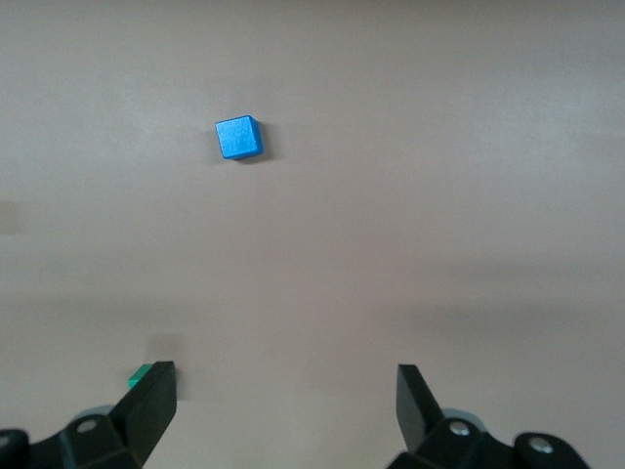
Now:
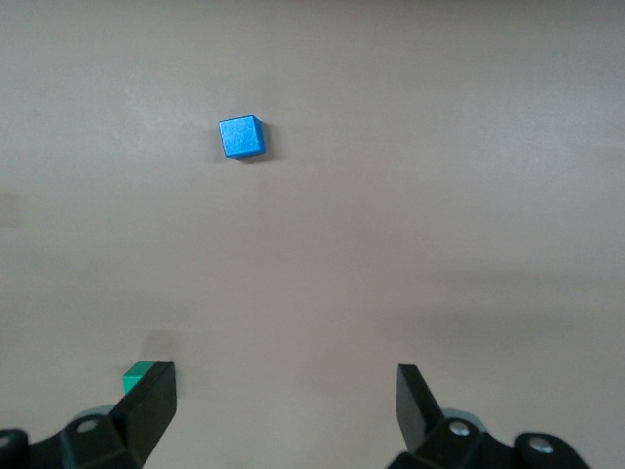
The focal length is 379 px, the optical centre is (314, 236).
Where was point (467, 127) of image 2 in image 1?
[464, 120]
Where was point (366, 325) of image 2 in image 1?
[369, 322]
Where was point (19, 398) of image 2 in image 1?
[25, 404]
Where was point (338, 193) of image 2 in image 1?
[337, 191]
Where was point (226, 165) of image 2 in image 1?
[224, 166]
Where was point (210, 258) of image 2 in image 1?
[211, 259]
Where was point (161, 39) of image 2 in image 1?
[155, 42]
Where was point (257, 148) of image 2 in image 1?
[254, 148]
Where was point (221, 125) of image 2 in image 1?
[218, 126]
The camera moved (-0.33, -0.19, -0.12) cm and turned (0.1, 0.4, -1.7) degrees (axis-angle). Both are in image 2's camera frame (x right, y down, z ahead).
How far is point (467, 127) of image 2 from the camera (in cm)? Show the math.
Match in image 1: (464, 120)
Lens distortion: small
With the camera's turn undone = (464, 120) rotated by (-0.1, -0.4, 1.7) degrees = (464, 125)
Disparity in x = 464 - 467 = -3 px, too small to triangulate
Depth by eye ≈ 53.8 cm
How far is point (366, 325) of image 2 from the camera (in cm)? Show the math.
Match in image 1: (369, 322)
Lens distortion: small
With the camera's turn undone = (369, 322) rotated by (-0.1, -0.4, 1.7) degrees = (364, 324)
Disparity in x = 364 - 366 = -2 px, too small to triangulate
Depth by eye ≈ 59.0 cm
